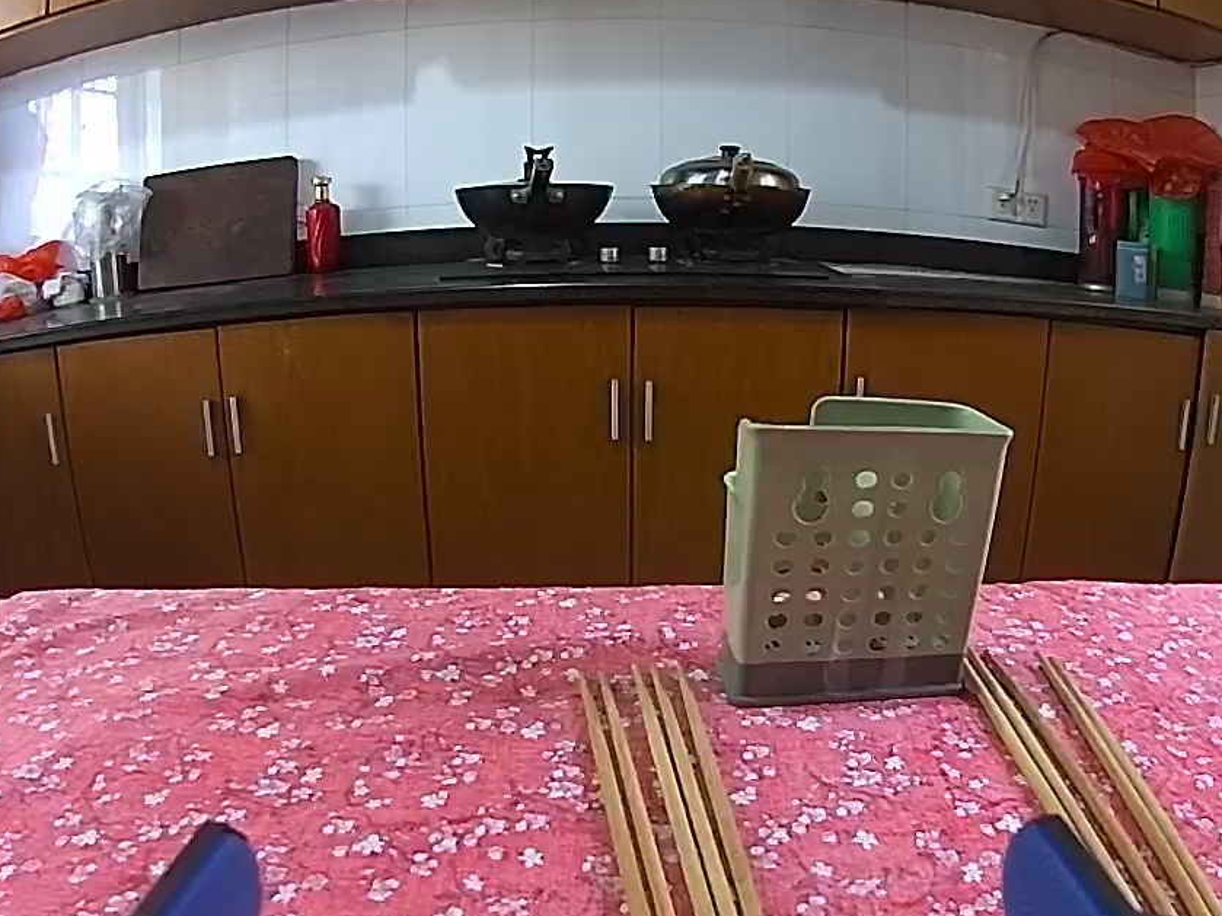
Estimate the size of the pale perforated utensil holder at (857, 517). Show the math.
Physical span ≈ 15.1 cm
Opposite edges: (860, 697), (870, 397)
Span in pixels = sqrt((870 - 860)^2 + (697 - 397)^2) = 300 px
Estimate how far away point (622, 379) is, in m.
1.51
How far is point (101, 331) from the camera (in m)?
1.41
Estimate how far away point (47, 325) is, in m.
1.48
